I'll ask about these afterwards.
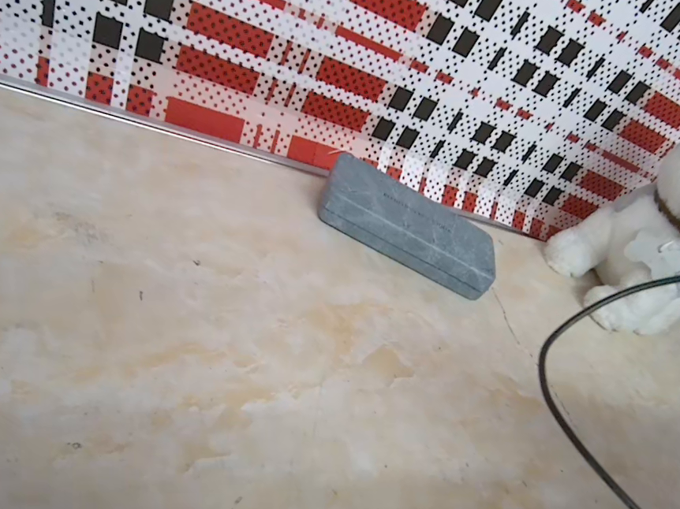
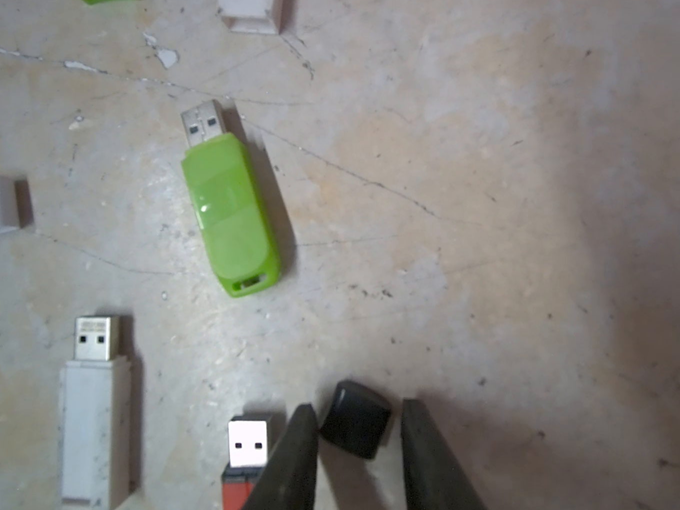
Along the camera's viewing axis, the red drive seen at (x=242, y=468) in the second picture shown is ten centimetres out.
